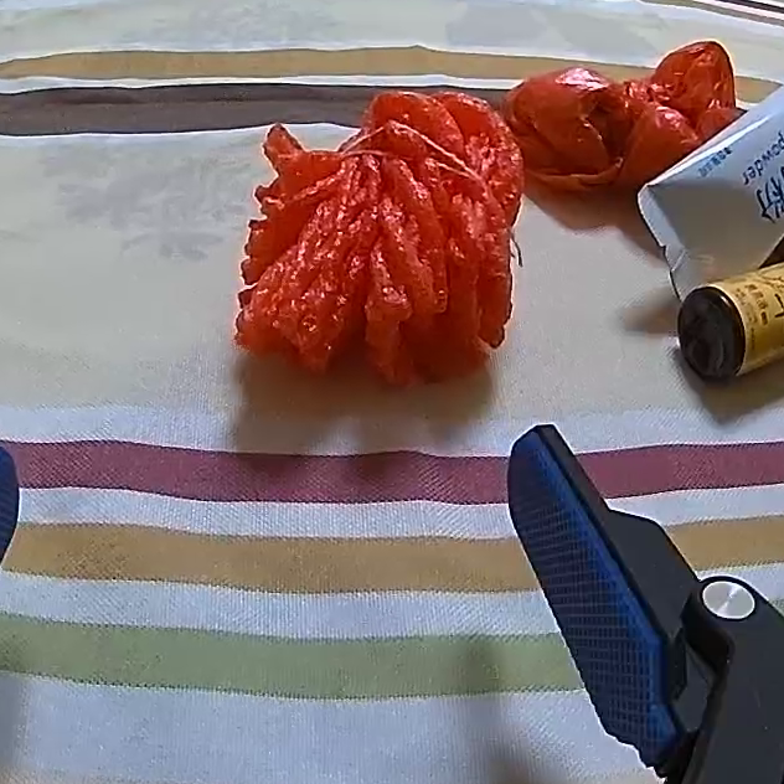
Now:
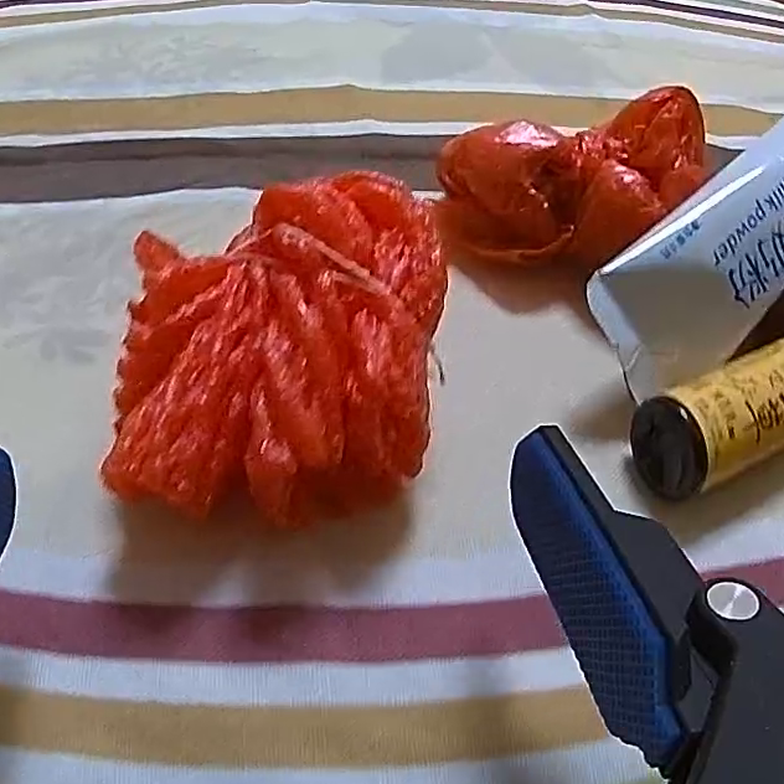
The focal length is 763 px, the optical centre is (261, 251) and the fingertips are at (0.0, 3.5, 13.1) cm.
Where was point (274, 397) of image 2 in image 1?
[392, 253]
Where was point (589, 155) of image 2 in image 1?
[635, 98]
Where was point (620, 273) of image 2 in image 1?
[665, 185]
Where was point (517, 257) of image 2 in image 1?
[576, 181]
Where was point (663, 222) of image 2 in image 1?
[699, 148]
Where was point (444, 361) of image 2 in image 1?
[521, 248]
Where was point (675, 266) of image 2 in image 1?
[711, 182]
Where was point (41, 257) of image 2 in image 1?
[150, 176]
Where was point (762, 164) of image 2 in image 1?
[783, 105]
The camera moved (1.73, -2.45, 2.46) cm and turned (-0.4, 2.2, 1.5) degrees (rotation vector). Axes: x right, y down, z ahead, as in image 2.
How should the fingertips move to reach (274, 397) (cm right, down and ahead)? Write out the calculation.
Same point in image 1: (392, 253)
Lens distortion: small
With the camera's turn undone = (392, 253) rotated by (0.4, -2.2, -1.5) degrees = (362, 245)
Shift in y = 245 - 397 = -152 px
Pixels from centre = 245 - 251 = -6 px
Depth = (focal length * move down - pixels from centre * move ahead) / shift = (763 * (-2.45) - (-6) * 2.46) / (-152) = (-1869.35 - (-14.76)) / (-152) = -1854.59 / (-152) = 12.2 cm
Right of the camera = (x - centre x) * depth / focal length = (274 - 261) * 12.2 / 763 = 0.2 cm
Down from the camera = (y - centre y) * depth / focal length = (397 - 251) * 12.2 / 763 = 2.3 cm
From the fingertips = (right, down, depth) - fingertips = (0.2, 2.3, 12.2) - (0.0, 3.5, 13.1) = (0.2, -1.2, -0.9) cm
Between the fingers? maybe
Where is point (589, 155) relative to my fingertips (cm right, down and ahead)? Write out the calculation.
Same point in image 1: (635, 98)
Lens distortion: too large to triangulate
Estimated depth: about 17.8 cm
Right of the camera: about 8.3 cm
Down from the camera: about -2.4 cm
From the fingertips = (right, down, depth) - fingertips = (8.3, -2.4, 17.8) - (0.0, 3.5, 13.1) = (8.3, -5.9, 4.7) cm
Between the fingers? no
